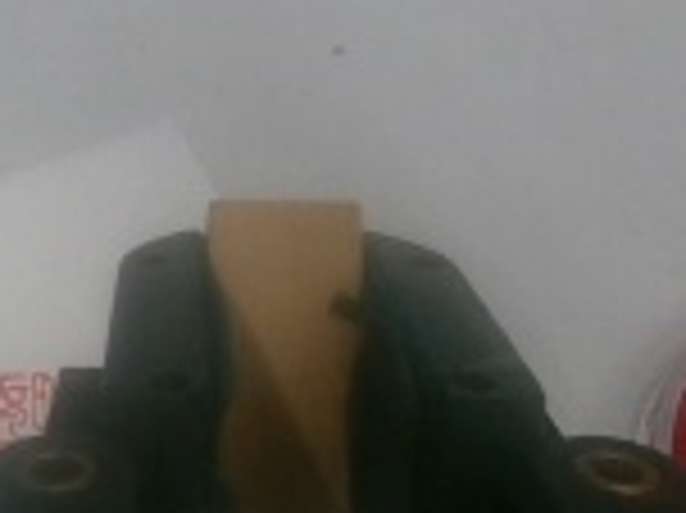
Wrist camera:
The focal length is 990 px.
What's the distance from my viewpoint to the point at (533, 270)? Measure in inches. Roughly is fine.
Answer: The camera is 9 in from the point at (533, 270).
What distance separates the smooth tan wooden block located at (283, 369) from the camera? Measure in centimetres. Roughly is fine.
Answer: Looks like 10 cm.
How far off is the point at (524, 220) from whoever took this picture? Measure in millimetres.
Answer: 222 mm from the camera.
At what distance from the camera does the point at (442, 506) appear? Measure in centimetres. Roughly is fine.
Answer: Maybe 8 cm.
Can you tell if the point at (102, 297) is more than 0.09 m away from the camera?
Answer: yes
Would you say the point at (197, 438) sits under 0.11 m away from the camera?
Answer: yes
